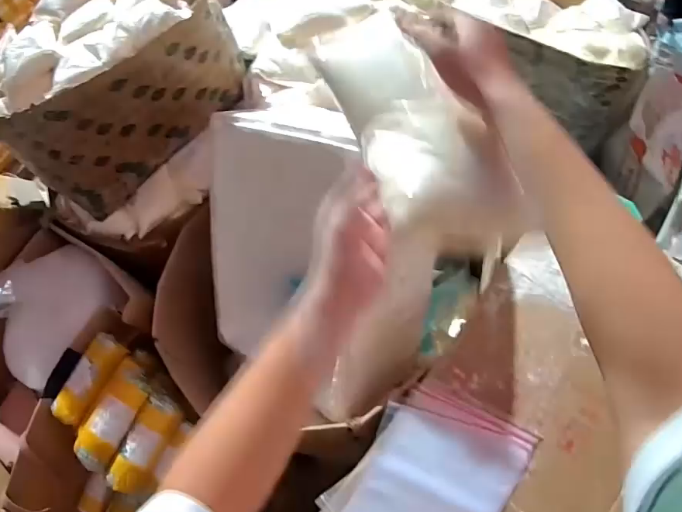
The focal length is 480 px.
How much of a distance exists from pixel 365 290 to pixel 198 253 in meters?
0.751

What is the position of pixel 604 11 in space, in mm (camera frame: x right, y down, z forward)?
(865, -817, 1243)

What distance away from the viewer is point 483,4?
4.873ft

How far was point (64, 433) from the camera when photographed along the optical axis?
99.2 centimetres

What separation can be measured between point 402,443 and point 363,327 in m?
0.226

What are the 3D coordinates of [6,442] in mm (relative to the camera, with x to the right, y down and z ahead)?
(-930, 499, 1009)

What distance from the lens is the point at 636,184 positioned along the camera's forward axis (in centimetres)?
143.3

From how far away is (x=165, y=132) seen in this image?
1064 mm

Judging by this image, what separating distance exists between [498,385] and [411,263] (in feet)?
0.934

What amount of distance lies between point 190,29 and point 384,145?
0.729 meters

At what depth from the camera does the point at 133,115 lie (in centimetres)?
94.9

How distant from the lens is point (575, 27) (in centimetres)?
134.4

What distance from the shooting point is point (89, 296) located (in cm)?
103.2

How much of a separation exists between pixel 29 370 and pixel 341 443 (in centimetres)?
85.1

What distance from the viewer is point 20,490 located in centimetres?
84.8

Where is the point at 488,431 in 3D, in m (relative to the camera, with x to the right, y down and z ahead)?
(0.266, 0.306, 0.777)

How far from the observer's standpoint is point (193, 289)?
109.9 cm
